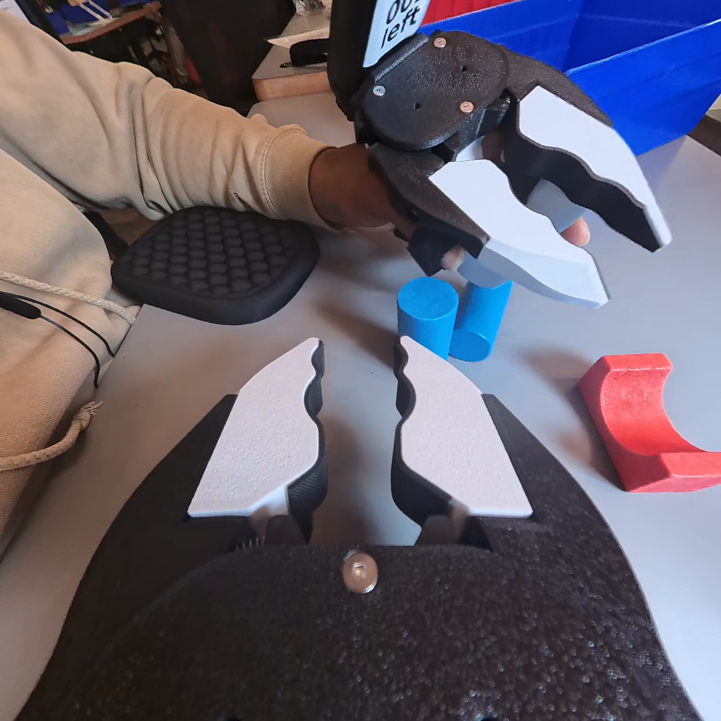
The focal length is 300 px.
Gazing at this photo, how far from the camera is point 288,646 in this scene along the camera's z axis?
4.2cm

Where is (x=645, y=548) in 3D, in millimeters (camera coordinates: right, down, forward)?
(126, 83, 134)

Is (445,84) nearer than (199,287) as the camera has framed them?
Yes

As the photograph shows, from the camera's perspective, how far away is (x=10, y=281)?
0.173m

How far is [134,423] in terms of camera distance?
0.194m

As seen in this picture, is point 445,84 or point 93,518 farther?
point 93,518

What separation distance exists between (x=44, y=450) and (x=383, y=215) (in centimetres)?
22.7

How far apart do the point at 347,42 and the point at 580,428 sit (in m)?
0.223

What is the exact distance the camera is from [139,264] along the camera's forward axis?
0.261 metres

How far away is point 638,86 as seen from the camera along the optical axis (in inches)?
9.31

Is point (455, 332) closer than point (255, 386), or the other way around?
point (255, 386)

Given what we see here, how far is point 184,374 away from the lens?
0.699 feet

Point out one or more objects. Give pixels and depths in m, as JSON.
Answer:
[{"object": "upright cylinder", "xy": [427, 312], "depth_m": 0.143}, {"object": "arch", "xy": [640, 417], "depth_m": 0.155}]

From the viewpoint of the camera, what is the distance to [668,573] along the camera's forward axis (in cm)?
12.8

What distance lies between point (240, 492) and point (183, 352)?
0.194 meters

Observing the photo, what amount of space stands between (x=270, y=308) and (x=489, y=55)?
19.0 cm

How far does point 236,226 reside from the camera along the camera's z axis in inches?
11.13

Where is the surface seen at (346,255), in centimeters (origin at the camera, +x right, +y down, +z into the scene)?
(-1.3, -9.5, 27.3)
